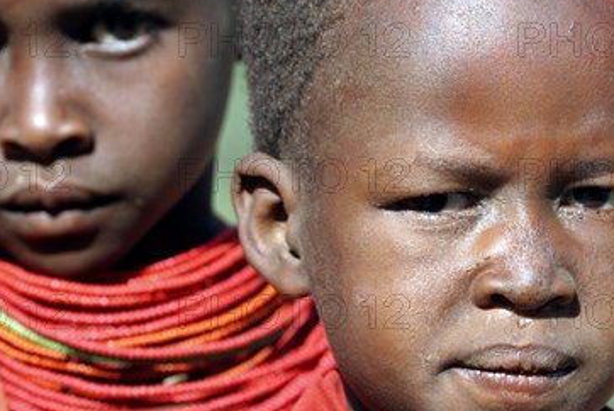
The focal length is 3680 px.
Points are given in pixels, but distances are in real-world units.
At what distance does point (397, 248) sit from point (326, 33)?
38 centimetres

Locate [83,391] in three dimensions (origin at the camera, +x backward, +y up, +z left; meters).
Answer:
(-6.24, -0.32, 0.38)

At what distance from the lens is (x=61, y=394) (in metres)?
6.25

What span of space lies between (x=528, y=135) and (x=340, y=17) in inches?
17.1

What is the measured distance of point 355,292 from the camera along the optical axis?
476 centimetres

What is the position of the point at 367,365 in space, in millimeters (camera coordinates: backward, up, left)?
(-4815, -210, -79)

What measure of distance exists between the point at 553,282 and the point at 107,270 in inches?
77.0

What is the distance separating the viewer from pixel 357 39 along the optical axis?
188 inches

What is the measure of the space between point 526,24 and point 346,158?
330 millimetres

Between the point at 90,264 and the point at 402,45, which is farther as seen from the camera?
the point at 90,264

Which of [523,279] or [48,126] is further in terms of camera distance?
[48,126]

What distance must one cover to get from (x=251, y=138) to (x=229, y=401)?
0.97 m

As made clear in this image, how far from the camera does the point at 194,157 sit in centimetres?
617

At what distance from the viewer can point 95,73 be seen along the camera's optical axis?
600 centimetres

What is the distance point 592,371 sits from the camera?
4683 millimetres

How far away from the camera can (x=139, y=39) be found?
19.9 ft

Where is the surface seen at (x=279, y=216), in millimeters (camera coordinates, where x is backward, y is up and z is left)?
(-5153, -15, 39)

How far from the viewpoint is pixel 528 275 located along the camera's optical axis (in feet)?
14.7

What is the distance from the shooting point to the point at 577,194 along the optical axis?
4673 mm

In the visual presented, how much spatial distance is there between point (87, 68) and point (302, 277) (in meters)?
1.01

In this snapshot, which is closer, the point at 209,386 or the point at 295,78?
the point at 295,78
